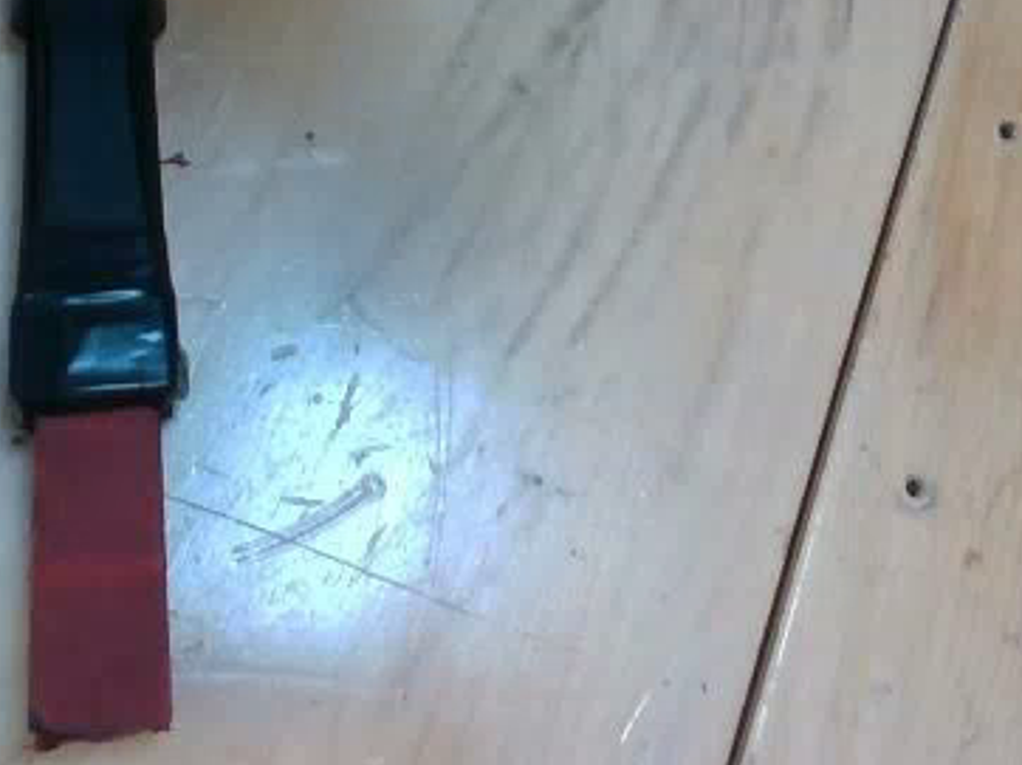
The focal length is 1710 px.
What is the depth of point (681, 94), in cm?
31.6
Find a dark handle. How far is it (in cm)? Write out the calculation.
Pixel: (94, 317)
Opposite edges: (23, 197), (159, 197)
Size in pixels = 159 − 23 = 136 px
Physical size ≈ 2.1 cm
Depth = focal length × physical size / size in pixels = 1710 × 2.1 / 136 = 26.4 cm
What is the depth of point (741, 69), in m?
0.320
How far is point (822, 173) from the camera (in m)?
0.316
